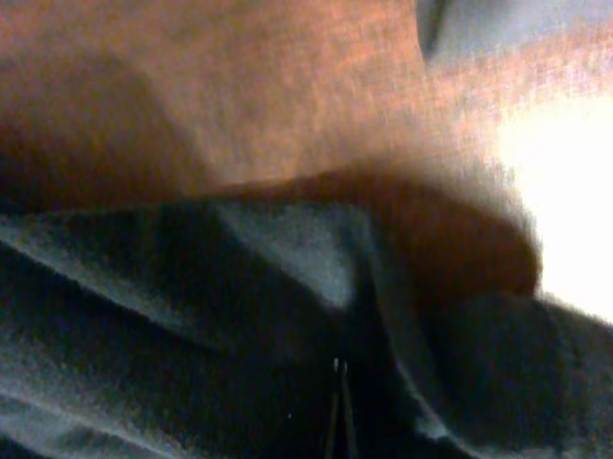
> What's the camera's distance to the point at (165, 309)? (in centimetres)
~9.0 cm
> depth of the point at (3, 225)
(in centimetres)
~8.5 cm
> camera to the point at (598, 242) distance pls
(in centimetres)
~8.2 cm
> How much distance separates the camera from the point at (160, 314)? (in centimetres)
~9.1 cm
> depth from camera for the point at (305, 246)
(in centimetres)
~8.6 cm
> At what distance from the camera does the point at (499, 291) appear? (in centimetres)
~9.0 cm
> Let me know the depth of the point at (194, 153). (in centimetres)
~8.2 cm
